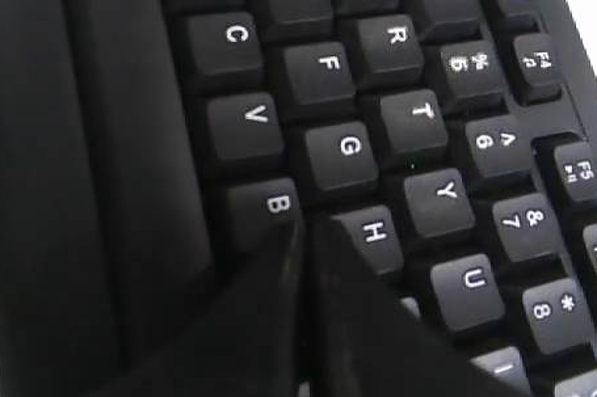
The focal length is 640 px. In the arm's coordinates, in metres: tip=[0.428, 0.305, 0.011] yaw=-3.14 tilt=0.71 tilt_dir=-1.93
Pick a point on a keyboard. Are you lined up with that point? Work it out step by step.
Keyboard: pixel (239, 36)
Going straight down, the gripper lands at: (296, 301)
Offset right in the image ≈ -0.013 m
Offset up in the image ≈ 0.056 m
Image right, in the arm's axes = (cos(yaw), sin(yaw)) = (cos(-3.14), sin(-3.14)) = (-1.000, -0.002)
Image up, in the arm's axes = (-sin(yaw), cos(yaw)) = (0.002, -1.000)
Move = offset right × image right + offset up × image up = -0.013 × (-1.000, -0.002) + 0.056 × (0.002, -1.000) = (0.013, -0.056) m
Target = tip + move = (0.428, 0.305) + (0.013, -0.056) = (0.441, 0.249) m
Length of the move = √(0.013² + (-0.056)²) = 0.057 m
Lined up (within 0.02 m)? 0.057 ≥ 0.02, so no
